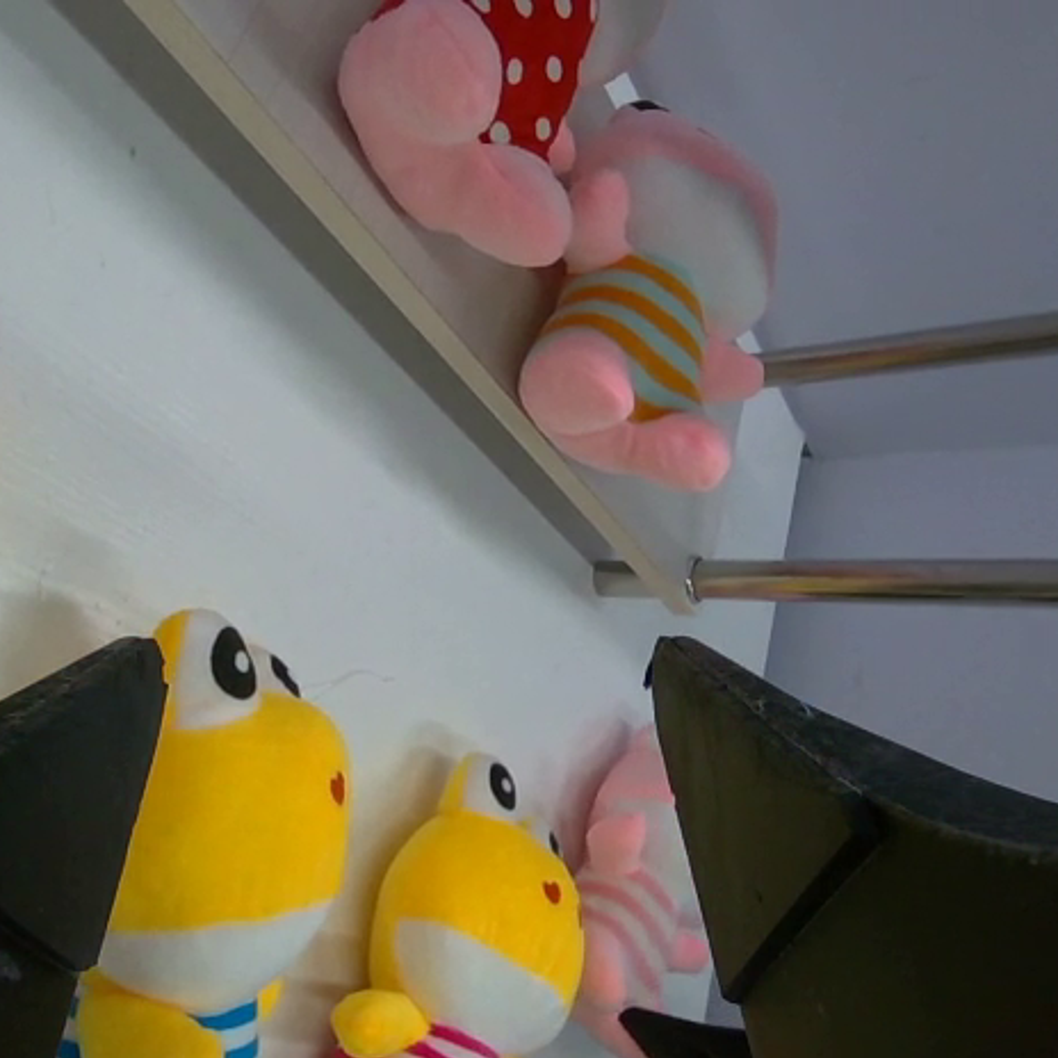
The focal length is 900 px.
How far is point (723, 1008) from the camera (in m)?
0.751
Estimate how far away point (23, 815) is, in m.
0.101
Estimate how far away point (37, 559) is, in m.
0.290
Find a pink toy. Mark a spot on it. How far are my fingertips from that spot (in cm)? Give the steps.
Where the fingertips would meet: at (406, 657), depth ≈ 14.9 cm
Pink toy: at (671, 251), depth ≈ 37.6 cm
Forward = object depth - fingertip depth = 37.6 - 14.9 = 22.7 cm
Right of the fingertips ≈ 10.3 cm
Down from the fingertips ≈ -14.7 cm
Distance = √(forward² + right² + down²) = √(22.7² + 10.3² + (-14.7)²) = 28.9 cm
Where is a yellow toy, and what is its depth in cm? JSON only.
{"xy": [235, 856], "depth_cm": 25.3}
